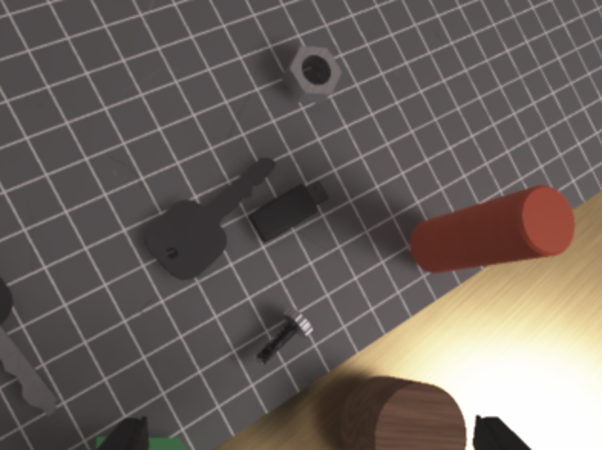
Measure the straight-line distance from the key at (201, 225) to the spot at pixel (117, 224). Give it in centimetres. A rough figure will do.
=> 3
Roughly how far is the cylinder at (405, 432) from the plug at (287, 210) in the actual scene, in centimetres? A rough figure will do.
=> 9
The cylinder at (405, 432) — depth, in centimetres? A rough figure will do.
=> 19
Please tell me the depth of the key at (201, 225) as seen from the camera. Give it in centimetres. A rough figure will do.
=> 20
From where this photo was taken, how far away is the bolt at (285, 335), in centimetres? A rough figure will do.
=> 20
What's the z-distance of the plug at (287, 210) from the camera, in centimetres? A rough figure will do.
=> 21
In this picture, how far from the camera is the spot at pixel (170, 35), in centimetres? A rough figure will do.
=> 21
